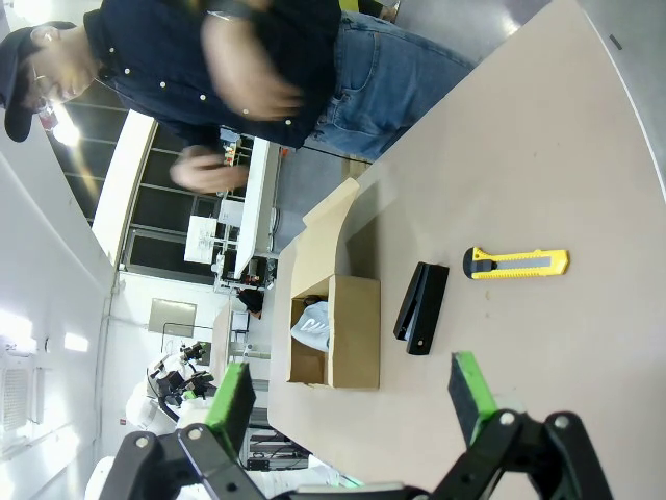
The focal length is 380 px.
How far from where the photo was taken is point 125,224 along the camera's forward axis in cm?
571.6

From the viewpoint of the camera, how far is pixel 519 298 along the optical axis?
355mm

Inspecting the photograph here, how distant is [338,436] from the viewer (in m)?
0.687

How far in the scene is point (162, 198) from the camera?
20.310 feet

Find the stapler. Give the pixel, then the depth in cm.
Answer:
(421, 307), 46.7 cm

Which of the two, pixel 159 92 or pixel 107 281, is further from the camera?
pixel 107 281

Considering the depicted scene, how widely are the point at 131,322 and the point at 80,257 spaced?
80.81 inches

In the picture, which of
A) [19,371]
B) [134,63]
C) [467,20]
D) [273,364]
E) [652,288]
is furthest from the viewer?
[19,371]

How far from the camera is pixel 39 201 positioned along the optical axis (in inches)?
94.70

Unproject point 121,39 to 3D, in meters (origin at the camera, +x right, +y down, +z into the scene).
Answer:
(-0.427, -0.441, 0.580)

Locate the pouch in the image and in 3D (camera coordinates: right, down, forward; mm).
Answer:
[312,325], at (-40, 133, 730)

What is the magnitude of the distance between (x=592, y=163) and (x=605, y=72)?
0.318 feet

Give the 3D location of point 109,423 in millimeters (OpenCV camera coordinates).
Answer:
(-3521, 2611, 4784)

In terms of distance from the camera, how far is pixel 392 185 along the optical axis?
2.110 feet

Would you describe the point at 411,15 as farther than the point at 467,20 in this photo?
Yes

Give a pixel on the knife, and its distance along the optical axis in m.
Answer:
[517,261], 0.360 m

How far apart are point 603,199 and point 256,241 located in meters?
1.857

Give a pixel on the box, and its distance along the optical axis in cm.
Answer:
(351, 334), 58.9 cm

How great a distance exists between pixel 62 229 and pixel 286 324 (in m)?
3.237

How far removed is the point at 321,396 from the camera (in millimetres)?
796

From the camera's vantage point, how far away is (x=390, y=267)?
2.009 feet
